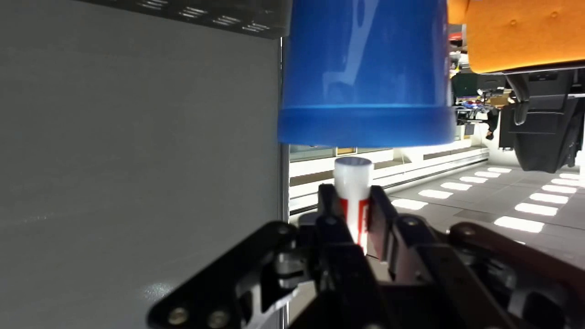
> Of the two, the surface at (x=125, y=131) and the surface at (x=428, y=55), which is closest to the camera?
It's the surface at (x=428, y=55).
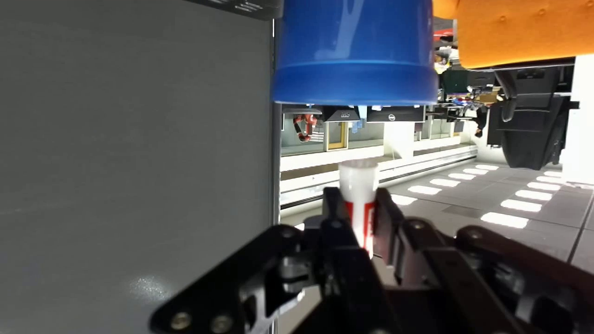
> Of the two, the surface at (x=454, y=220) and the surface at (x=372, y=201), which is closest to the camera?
It's the surface at (x=372, y=201).
